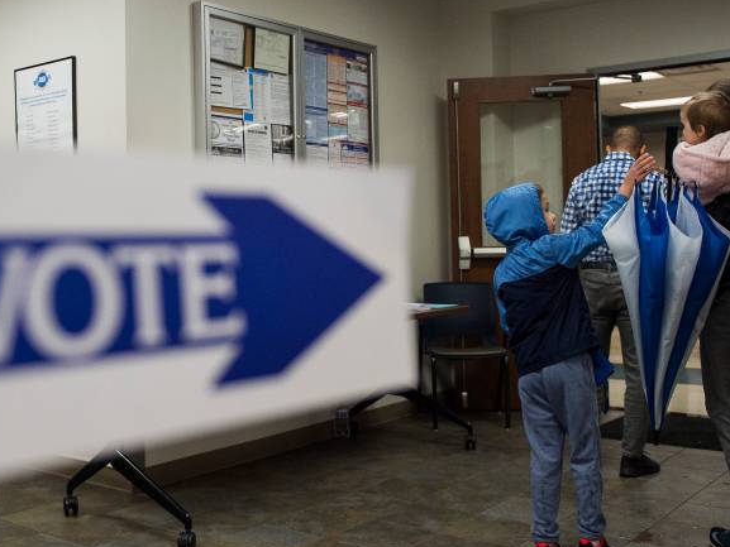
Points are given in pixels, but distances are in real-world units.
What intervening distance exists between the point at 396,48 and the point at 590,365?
2.73m

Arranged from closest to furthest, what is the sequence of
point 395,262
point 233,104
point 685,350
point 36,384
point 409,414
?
point 36,384, point 395,262, point 685,350, point 233,104, point 409,414

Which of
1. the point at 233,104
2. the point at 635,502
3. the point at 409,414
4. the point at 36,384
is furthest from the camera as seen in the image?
the point at 409,414

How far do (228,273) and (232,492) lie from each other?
2816mm

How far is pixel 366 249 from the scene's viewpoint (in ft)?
2.06

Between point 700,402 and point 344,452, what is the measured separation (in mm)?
2145

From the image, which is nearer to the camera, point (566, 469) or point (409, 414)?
point (566, 469)

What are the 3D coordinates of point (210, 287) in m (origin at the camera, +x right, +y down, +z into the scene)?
(-0.08, 0.01, 0.46)

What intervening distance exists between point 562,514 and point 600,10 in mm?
2965

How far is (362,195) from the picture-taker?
0.62 metres

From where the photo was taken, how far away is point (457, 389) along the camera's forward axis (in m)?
4.59

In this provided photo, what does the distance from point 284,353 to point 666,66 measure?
438 centimetres

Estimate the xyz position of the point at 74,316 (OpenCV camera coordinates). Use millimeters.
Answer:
(-136, 20, 403)

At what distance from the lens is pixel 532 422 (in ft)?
7.39

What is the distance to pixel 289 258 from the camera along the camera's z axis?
1.91ft

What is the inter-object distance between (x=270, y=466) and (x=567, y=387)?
1.69m

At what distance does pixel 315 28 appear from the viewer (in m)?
3.95

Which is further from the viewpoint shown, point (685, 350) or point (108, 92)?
point (108, 92)

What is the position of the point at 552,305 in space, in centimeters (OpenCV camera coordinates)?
(46, 8, 217)

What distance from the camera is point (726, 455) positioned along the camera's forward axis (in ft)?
7.33

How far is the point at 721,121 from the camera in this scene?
2156mm

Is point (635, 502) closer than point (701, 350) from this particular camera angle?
No

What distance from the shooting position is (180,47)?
331 cm
